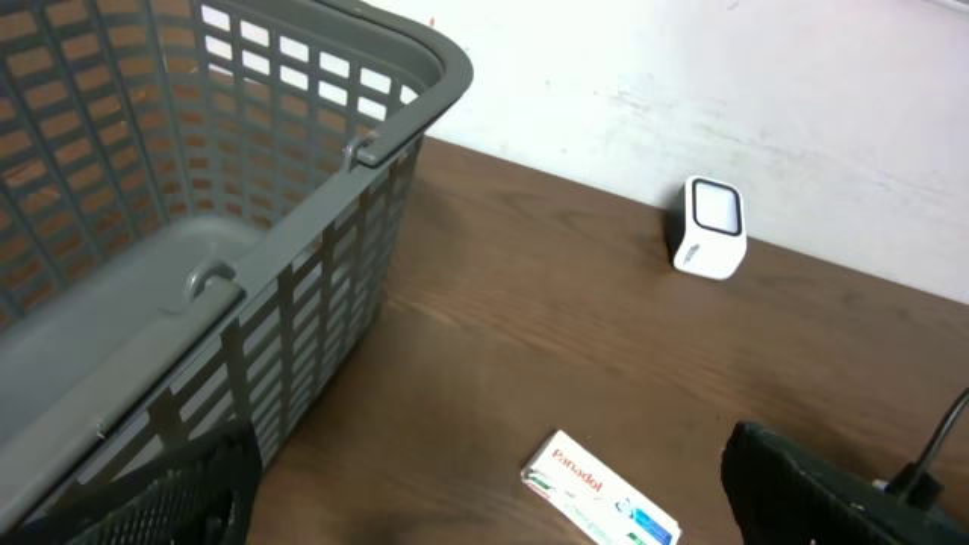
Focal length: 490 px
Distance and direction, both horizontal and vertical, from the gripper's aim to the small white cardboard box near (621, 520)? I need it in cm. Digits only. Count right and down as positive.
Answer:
(+10.7, +27.7)
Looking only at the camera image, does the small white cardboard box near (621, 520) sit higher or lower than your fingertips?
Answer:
lower
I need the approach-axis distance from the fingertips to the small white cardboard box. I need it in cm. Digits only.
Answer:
19.3
